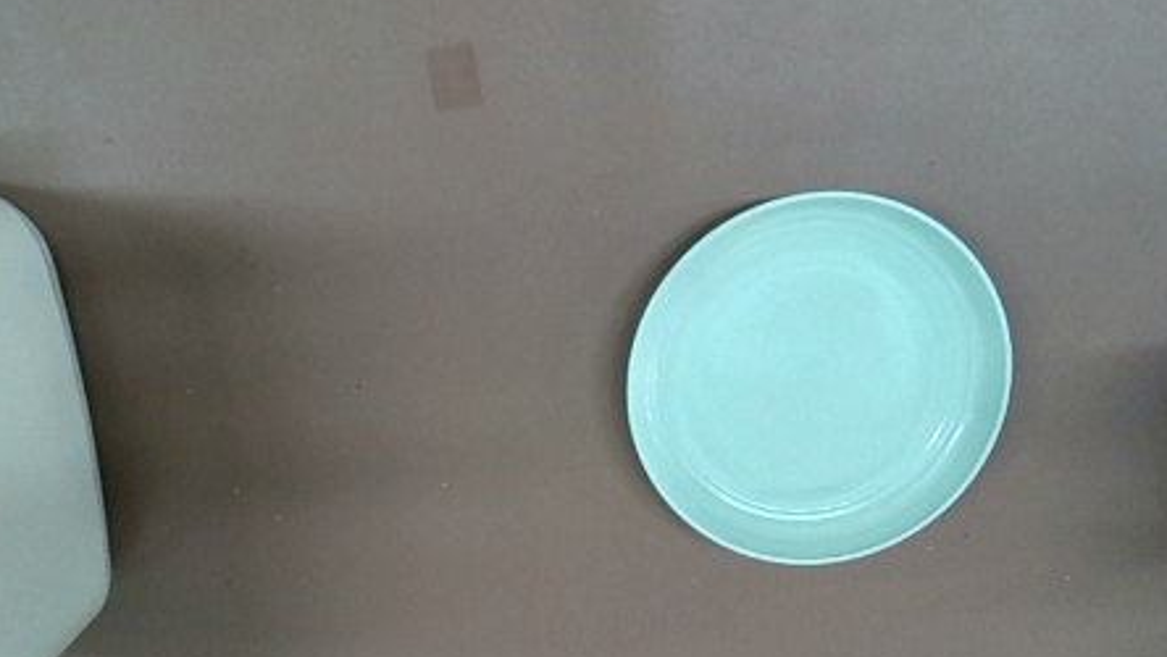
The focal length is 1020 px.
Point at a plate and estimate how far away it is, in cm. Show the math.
Pixel: (818, 356)
Endpoints: (681, 515), (956, 240)
Span in the image = sqrt((956 - 681)^2 + (515 - 240)^2) = 389 px
True span: about 19.9 cm
Distance from the camera = focal length * true span / span in the image = 1020 * 19.9 / 389 = 52.2 cm
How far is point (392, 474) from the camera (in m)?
0.564
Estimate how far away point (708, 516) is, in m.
0.556
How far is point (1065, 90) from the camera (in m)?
0.504
